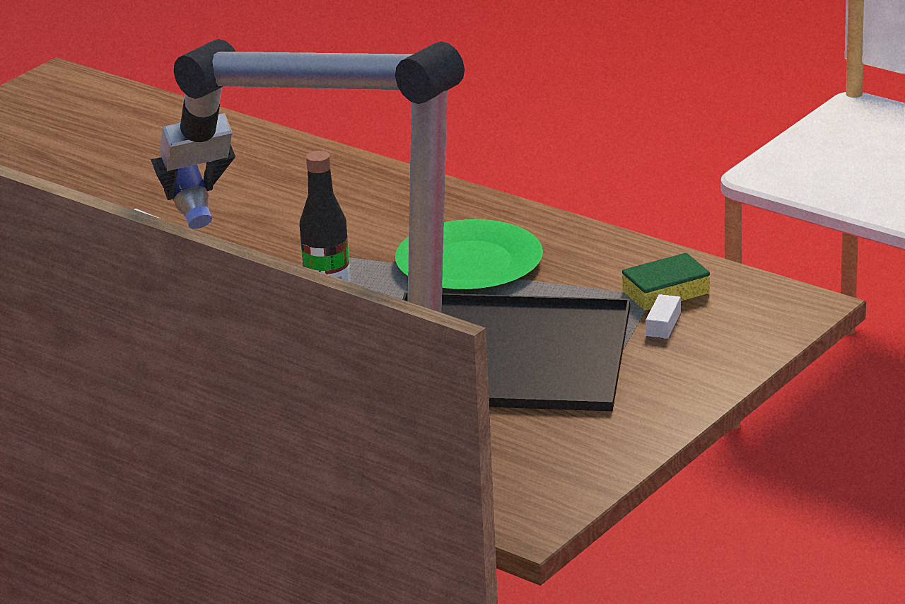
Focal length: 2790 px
Is the surface at (96, 54) nearer the camera than the sponge at (666, 280) is? Answer: no
Range to the box at (663, 316)? Reply in plain English. Answer: In this image, the depth of the box at (663, 316) is roughly 354 cm.
Am I right that the surface at (625, 312) is closer to the camera than the surface at (438, 32), or not? Answer: yes
Find the depth of the bottle at (192, 197). Reply in plain English. Answer: The distance from the camera to the bottle at (192, 197) is 338 cm.
Depth to the surface at (488, 327), please. Reply in plain English. Answer: The surface at (488, 327) sits 358 cm from the camera.
how far is the bottle at (192, 197) from the sponge at (666, 280) in real life
Reply in plain English. Answer: The distance from the sponge at (666, 280) to the bottle at (192, 197) is 64 cm.
Could you check which is nearer to the camera, the surface at (481, 309) or the surface at (445, 26)? Reply in plain English. Answer: Between the surface at (481, 309) and the surface at (445, 26), the one closer to the camera is the surface at (481, 309).
Give me the range from the camera to the surface at (167, 158). Reply in plain English. Answer: By my estimate, the surface at (167, 158) is 330 cm from the camera.
